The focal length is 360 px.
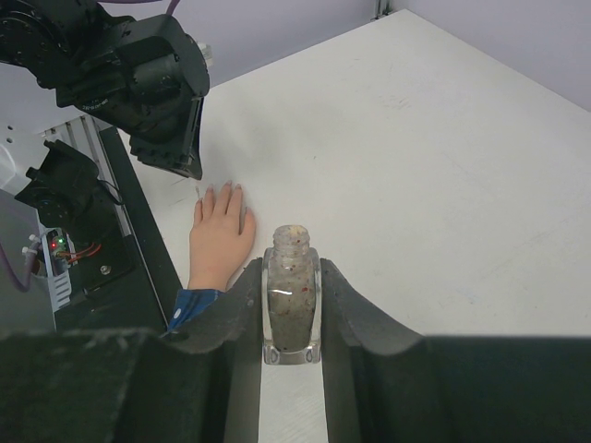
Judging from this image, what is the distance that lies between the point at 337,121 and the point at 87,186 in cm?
41.4

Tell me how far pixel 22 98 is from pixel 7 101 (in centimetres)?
2.3

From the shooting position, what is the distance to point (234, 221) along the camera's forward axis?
0.499 m

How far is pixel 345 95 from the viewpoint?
0.686 m

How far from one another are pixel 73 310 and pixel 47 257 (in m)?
0.117

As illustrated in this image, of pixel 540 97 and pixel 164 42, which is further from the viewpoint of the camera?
pixel 540 97

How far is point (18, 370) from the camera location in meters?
0.032

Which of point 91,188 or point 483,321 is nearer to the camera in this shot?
point 483,321

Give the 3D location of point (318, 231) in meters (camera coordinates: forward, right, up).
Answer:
(0.518, 0.031, -0.007)

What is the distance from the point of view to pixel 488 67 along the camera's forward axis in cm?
68.8

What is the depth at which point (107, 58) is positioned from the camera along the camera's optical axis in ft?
0.959

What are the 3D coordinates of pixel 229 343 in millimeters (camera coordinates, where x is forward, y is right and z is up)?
(70, -13, -23)

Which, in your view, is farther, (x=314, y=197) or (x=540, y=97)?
(x=540, y=97)

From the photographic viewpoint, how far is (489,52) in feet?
2.316

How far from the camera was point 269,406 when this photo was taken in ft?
1.292

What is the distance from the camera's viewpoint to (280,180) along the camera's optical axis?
57.9 cm

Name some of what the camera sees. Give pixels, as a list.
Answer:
- small clear open bottle (292, 295)

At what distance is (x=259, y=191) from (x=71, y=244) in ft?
0.971
